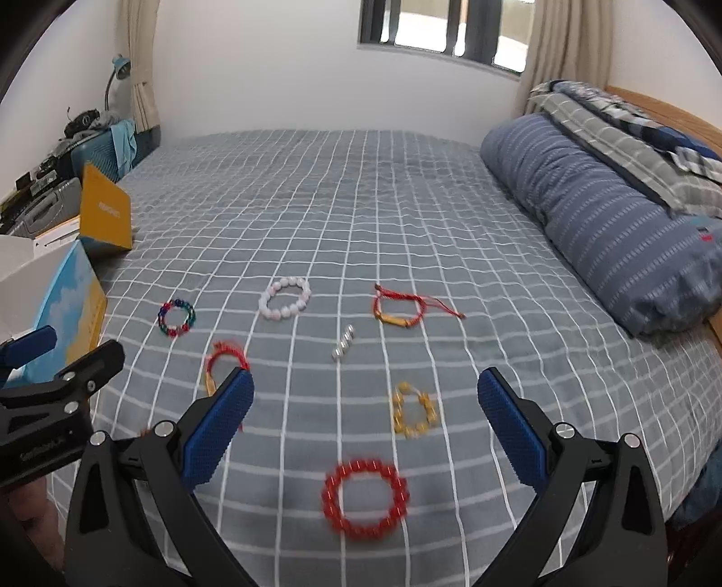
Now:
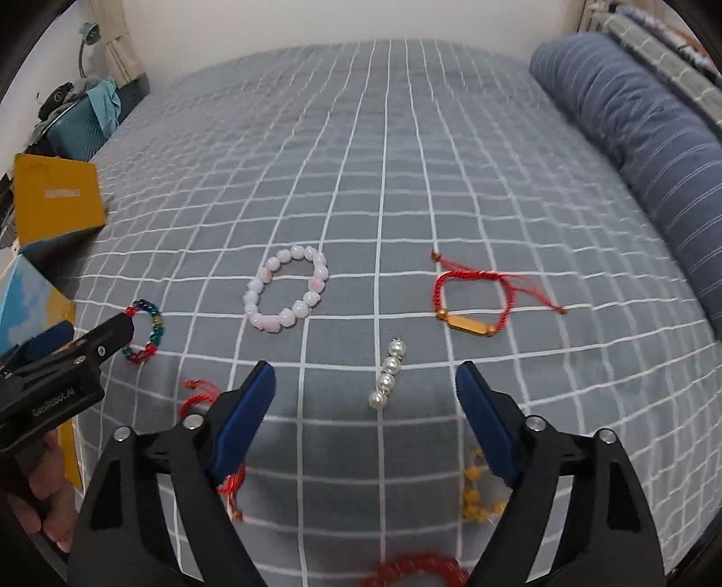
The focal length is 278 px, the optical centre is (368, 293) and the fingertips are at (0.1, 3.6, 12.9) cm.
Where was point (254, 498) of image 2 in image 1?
[253, 412]
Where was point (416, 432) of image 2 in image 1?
[360, 374]
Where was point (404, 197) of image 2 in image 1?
[361, 255]
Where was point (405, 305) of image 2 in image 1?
[356, 310]
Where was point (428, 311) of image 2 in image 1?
[370, 313]
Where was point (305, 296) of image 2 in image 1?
[297, 302]
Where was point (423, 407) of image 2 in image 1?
[364, 361]
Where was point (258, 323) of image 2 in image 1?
[267, 314]
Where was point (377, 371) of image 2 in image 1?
[338, 342]
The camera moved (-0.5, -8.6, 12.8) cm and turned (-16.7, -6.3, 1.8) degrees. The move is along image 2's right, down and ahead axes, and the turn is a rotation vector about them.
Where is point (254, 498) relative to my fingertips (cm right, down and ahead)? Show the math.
Match in image 1: (253, 412)
Lens distortion: too large to triangulate
Estimated depth: about 13.0 cm
Right of the camera: about -7.3 cm
Down from the camera: about 13.0 cm
Offset = (right, down, depth) - fingertips = (-7.3, 13.0, 13.0) - (0.1, 3.6, 12.9) = (-7.4, 9.4, 0.1) cm
Would closing now pinch that exact spot? no
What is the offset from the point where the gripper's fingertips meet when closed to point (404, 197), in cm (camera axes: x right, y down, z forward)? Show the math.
Match in image 1: (361, 255)
Lens distortion: too large to triangulate
Estimated depth: about 27.5 cm
Right of the camera: about 3.7 cm
Down from the camera: about -10.0 cm
Offset = (right, down, depth) - fingertips = (3.7, -10.0, 27.5) - (0.1, 3.6, 12.9) = (3.6, -13.6, 14.6) cm
Would closing now pinch that exact spot? no
